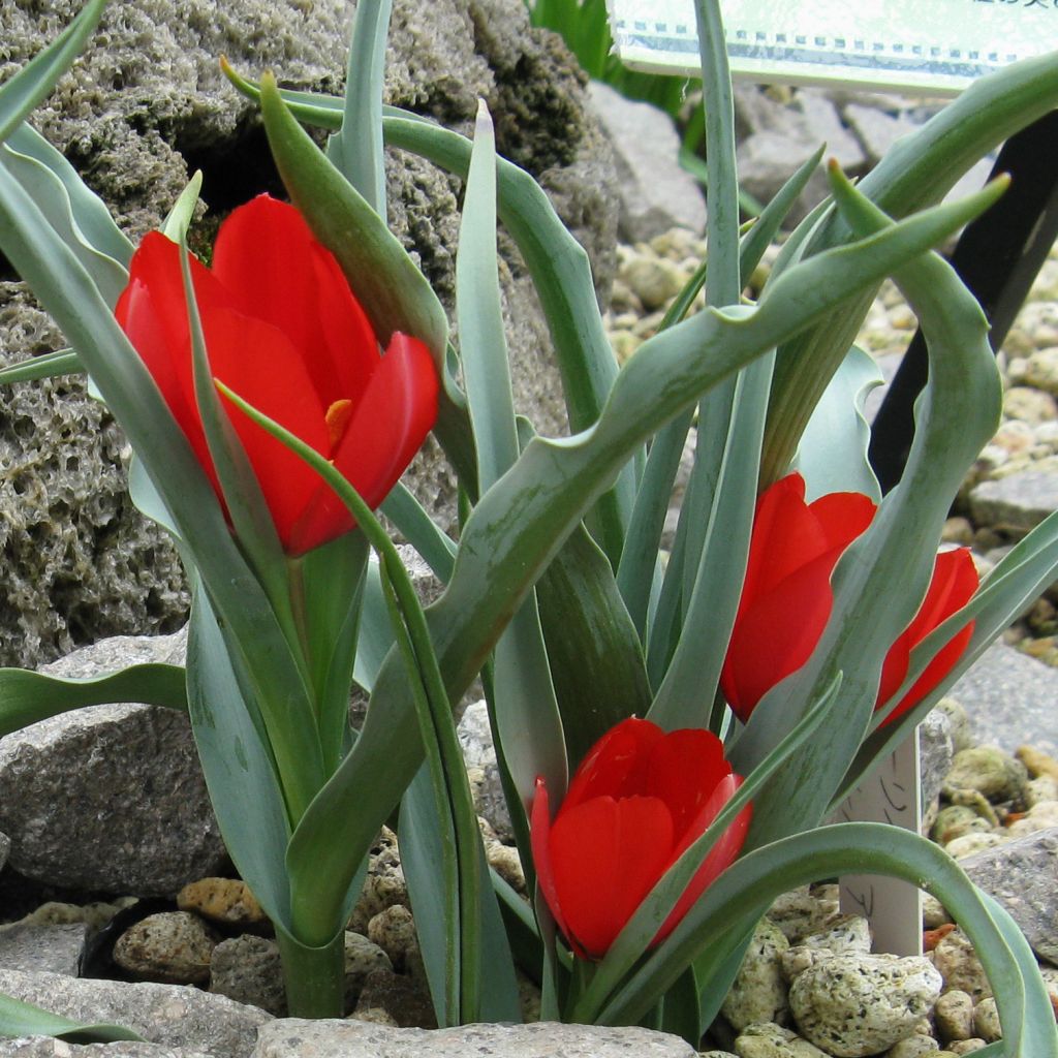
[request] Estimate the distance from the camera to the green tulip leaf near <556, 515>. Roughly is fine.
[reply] Approximately 42 cm
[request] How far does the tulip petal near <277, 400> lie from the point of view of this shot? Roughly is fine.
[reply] Approximately 44 cm
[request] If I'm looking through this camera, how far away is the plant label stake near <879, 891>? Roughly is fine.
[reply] Approximately 62 cm
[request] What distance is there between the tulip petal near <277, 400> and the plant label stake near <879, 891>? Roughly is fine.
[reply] Approximately 27 cm
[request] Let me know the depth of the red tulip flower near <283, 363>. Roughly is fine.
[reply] Approximately 44 cm
